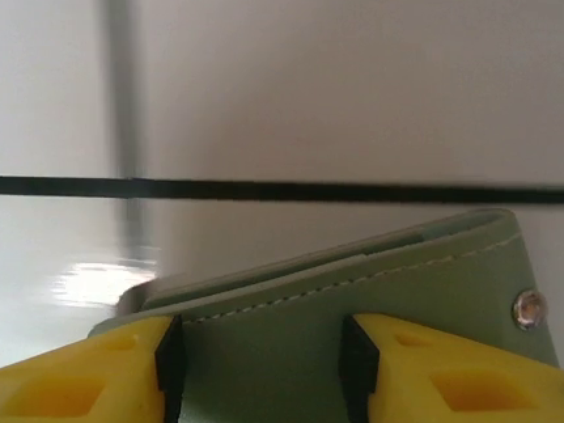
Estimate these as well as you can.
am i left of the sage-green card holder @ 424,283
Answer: yes
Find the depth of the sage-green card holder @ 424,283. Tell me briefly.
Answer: 8.6 cm from the camera.
